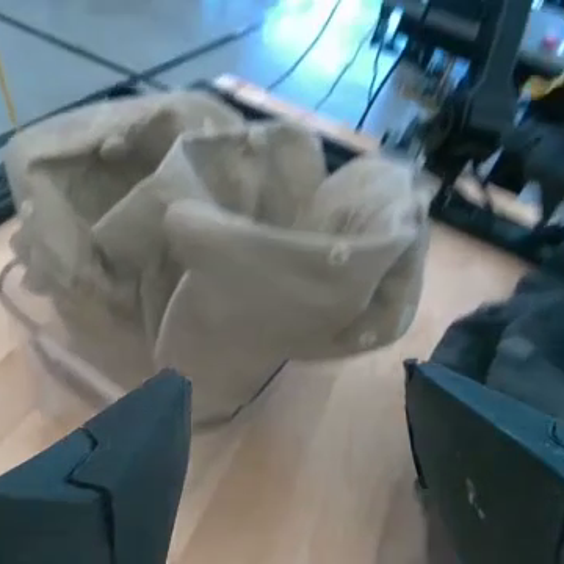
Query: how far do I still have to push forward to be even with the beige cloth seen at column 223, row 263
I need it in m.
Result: 0.119 m
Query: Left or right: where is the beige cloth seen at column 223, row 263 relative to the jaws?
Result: left
